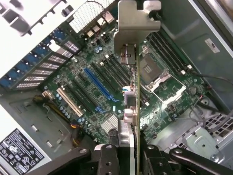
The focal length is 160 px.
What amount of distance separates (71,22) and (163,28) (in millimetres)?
222

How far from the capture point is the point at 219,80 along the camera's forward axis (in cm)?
33.4

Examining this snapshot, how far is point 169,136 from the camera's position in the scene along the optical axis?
0.393 m

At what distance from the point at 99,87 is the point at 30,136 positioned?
0.594ft

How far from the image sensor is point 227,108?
38.7 centimetres

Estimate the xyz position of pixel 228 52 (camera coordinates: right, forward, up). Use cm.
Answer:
(18.3, 24.8, 5.7)

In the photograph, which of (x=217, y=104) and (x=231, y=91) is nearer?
(x=231, y=91)

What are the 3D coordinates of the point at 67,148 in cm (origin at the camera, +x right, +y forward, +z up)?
(-9.7, 30.8, -12.3)

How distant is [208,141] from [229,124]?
7.4cm

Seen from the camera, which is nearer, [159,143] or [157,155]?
[157,155]

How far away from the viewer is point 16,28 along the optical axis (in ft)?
1.221

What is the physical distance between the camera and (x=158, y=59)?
0.382 meters

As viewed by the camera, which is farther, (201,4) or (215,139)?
(215,139)

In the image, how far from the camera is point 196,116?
398mm

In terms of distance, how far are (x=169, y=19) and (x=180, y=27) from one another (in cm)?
3.2

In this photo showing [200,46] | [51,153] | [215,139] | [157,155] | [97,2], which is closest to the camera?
[157,155]

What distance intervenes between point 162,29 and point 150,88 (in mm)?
149

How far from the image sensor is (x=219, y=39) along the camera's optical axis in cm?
23.9

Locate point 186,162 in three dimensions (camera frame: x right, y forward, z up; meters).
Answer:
(0.043, 0.093, -0.046)

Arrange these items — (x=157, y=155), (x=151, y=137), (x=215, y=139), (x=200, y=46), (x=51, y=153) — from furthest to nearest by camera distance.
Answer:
(x=151, y=137) → (x=215, y=139) → (x=200, y=46) → (x=51, y=153) → (x=157, y=155)

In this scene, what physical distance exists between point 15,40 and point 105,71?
0.808 feet

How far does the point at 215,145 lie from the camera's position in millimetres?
315

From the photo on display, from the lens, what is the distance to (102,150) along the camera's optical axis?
0.344 ft
